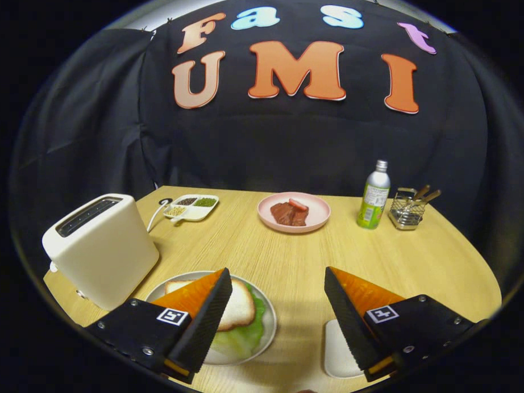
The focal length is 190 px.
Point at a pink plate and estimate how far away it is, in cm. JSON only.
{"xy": [319, 212], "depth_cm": 52.3}
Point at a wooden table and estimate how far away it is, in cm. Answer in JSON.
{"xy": [393, 262], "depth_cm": 31.5}
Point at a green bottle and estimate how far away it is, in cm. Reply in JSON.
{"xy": [375, 195], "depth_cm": 40.9}
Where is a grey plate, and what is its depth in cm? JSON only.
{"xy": [269, 316], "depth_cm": 20.6}
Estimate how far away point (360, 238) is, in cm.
41.3
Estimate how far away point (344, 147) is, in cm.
64.8
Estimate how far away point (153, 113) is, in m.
0.729
